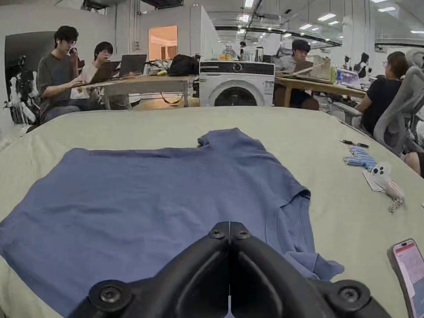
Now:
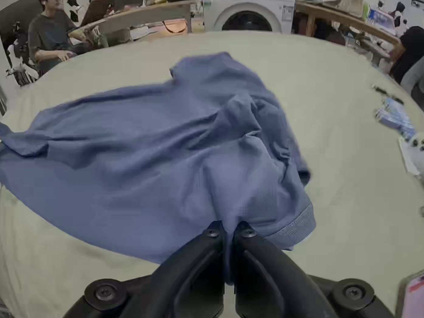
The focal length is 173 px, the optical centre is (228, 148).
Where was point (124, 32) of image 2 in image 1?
[124, 97]
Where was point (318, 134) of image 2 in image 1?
[305, 178]
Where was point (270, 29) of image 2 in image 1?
[255, 101]
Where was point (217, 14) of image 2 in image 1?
[211, 89]
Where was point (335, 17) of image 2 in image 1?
[307, 85]
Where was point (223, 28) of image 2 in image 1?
[216, 101]
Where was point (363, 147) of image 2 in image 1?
[336, 182]
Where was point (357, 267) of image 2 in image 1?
[349, 244]
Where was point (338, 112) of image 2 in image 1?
[316, 163]
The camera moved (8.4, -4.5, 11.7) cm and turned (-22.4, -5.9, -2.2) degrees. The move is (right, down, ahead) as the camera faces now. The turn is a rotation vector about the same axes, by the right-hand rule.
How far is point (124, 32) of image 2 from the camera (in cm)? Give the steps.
Match in image 1: (124, 97)
Lens distortion: too large to triangulate
Estimated depth ~ 121.7 cm
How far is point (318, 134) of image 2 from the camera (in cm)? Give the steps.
Match in image 1: (305, 178)
Lens distortion: too large to triangulate
Estimated depth ~ 23.4 cm
